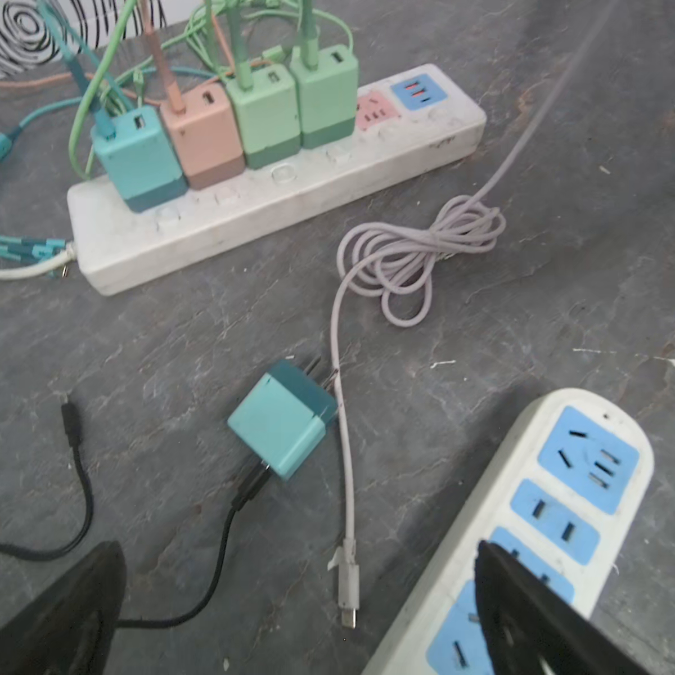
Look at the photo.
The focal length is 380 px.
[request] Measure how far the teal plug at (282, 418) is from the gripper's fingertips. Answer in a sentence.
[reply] The teal plug at (282, 418) is located 97 mm from the end effector's fingertips.
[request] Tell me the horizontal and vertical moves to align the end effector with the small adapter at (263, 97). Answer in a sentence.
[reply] The lateral and vertical move bringing the gripper in line with the small adapter at (263, 97) is 18 mm left and 110 mm up.
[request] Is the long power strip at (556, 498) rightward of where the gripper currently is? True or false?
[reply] True.
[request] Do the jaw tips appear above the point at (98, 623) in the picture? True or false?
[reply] True.
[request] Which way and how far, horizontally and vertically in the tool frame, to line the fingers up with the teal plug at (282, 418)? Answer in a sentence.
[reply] The sideways and vertical offset from the gripper's axis to the teal plug at (282, 418) is 7 mm left and 29 mm down.
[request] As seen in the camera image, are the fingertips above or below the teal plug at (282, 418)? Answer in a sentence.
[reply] The fingertips appear below the teal plug at (282, 418) in the camera image.
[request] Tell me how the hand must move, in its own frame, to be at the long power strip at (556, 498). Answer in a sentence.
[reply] In the tool frame, the offset from the fingertips to the long power strip at (556, 498) is 113 mm right, 42 mm down and 55 mm forward.
